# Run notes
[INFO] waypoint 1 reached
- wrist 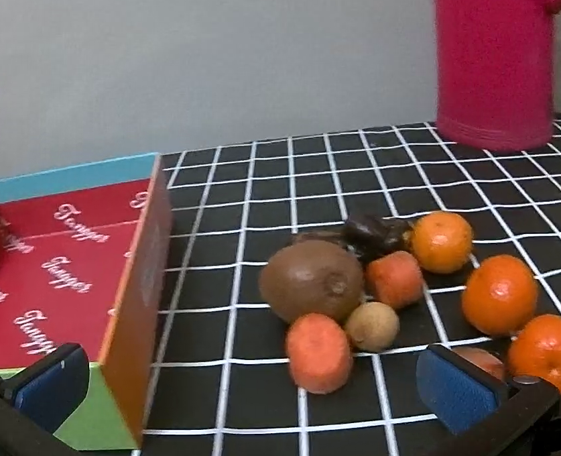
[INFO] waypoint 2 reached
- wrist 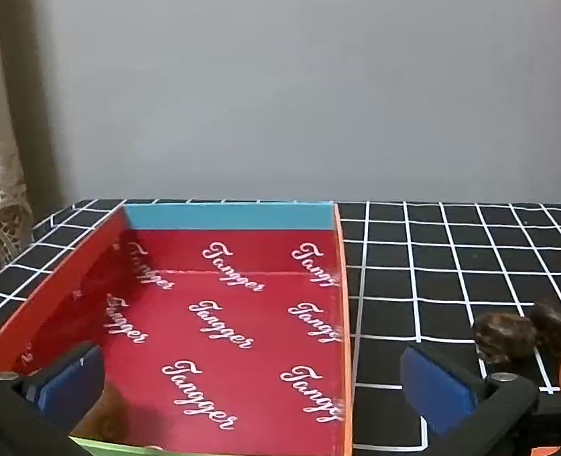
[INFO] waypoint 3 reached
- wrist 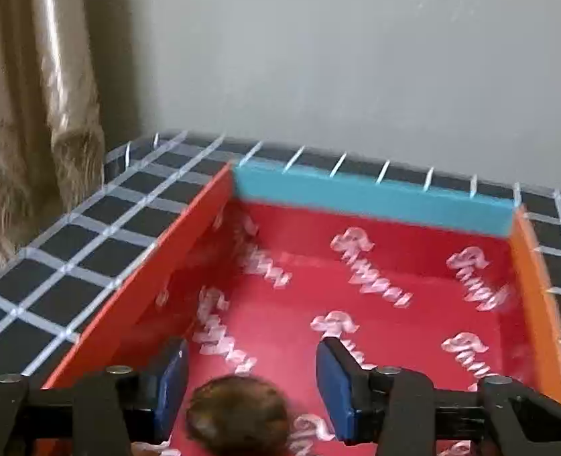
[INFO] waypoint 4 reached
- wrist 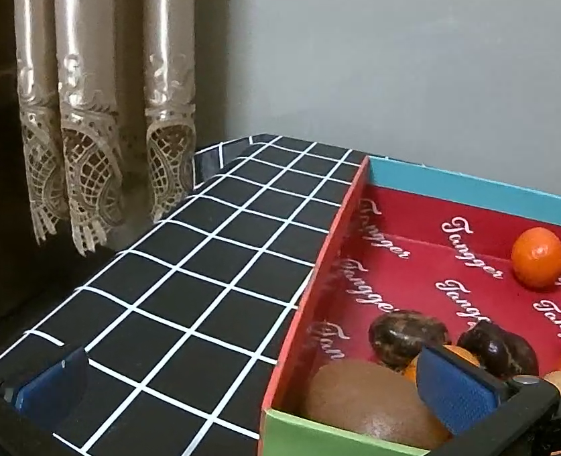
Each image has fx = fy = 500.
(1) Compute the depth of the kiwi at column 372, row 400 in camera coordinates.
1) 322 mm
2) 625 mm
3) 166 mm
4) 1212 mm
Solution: 3
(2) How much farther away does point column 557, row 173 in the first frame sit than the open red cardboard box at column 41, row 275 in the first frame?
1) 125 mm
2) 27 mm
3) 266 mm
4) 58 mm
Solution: 4
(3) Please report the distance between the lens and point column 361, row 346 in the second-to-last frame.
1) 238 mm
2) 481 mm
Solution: 1
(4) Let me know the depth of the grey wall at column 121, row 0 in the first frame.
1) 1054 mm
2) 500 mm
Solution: 2
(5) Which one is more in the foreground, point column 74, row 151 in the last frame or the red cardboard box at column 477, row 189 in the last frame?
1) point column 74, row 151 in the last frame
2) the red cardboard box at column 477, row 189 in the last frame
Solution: 2
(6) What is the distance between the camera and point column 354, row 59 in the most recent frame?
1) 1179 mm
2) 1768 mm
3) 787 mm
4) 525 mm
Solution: 4
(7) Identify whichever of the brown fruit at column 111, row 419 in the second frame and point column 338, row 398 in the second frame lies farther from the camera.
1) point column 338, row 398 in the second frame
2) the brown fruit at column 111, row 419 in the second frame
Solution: 1
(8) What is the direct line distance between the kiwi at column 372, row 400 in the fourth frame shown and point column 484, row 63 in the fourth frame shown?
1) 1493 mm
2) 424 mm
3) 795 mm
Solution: 2
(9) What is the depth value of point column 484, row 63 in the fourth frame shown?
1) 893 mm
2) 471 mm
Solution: 2
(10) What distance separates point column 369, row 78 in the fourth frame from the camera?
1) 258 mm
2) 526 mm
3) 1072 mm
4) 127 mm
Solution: 2
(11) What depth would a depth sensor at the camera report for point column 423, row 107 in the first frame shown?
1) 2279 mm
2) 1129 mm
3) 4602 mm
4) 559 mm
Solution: 4
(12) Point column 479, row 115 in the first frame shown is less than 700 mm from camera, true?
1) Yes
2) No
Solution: 1
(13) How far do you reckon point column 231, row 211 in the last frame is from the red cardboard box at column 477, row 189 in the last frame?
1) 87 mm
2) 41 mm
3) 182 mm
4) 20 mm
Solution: 3
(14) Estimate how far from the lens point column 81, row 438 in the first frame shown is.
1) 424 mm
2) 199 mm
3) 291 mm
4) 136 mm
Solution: 2
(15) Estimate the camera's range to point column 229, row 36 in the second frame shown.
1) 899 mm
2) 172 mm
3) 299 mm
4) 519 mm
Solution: 4
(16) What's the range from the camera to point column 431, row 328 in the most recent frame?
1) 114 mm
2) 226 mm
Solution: 2
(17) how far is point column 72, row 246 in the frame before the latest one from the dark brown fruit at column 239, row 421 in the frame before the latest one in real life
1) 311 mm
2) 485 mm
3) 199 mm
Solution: 3
